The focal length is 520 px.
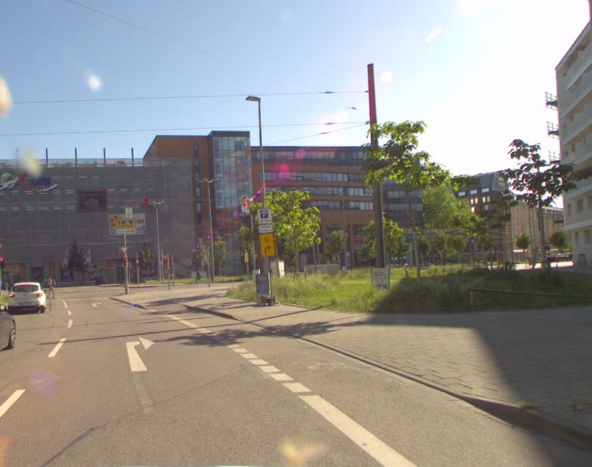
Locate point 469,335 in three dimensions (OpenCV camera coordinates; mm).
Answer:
(3037, 1909, 10571)

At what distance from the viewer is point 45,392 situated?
20.1 ft

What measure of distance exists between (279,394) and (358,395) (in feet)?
3.05

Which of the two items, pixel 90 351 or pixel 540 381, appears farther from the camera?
pixel 90 351

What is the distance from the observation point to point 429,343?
9.97 m

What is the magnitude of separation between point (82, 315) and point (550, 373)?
55.1 feet

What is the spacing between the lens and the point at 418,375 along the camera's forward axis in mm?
7704

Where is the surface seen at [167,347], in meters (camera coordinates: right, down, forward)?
(-2.68, 2.32, 10.20)

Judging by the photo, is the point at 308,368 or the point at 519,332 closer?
the point at 308,368

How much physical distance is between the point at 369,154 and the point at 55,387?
46.7ft

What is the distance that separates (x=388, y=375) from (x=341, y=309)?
976cm

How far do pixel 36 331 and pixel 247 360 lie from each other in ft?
26.6

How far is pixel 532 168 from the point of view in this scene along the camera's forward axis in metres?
24.0

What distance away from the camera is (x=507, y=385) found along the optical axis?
22.4 ft

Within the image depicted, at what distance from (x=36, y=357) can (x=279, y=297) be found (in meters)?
14.4

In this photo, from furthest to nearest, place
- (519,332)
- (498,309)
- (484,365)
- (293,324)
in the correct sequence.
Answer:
(498,309), (293,324), (519,332), (484,365)

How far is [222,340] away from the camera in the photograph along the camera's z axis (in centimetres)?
1143

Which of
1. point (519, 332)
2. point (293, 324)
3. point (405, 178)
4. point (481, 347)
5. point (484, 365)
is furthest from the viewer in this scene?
point (405, 178)

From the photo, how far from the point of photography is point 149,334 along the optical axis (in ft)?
42.1

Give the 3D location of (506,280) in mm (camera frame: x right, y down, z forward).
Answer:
(6244, 1529, 18307)

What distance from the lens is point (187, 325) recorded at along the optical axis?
15207 millimetres

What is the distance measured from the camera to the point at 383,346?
9.96 meters

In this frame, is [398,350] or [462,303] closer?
[398,350]
